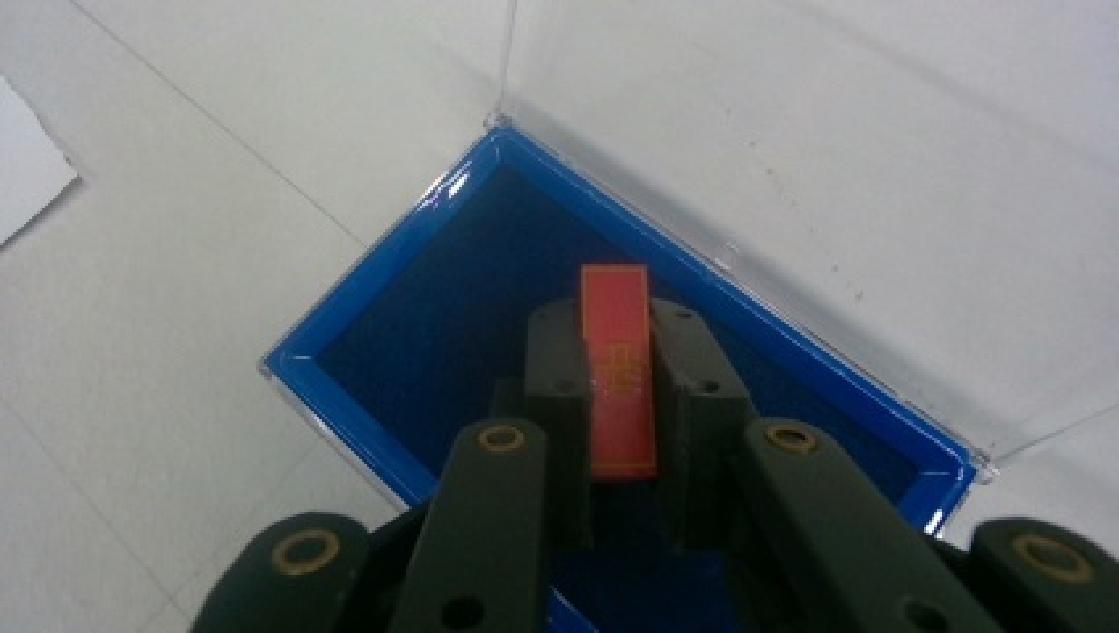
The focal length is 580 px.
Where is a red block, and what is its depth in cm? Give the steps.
Pixel: (616, 283)
Opposite edges: (612, 263), (622, 479)
Size in pixels = √((622 − 612)² + (479 − 263)²) = 216 px
Physical size ≈ 3.5 cm
Depth = focal length × physical size ÷ size in pixels = 580 × 3.5 ÷ 216 = 9.4 cm
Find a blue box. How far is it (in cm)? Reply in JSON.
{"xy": [389, 362], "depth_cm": 13.1}
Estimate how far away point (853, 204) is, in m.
0.153
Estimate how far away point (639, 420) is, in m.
0.088
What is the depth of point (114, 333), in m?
0.153
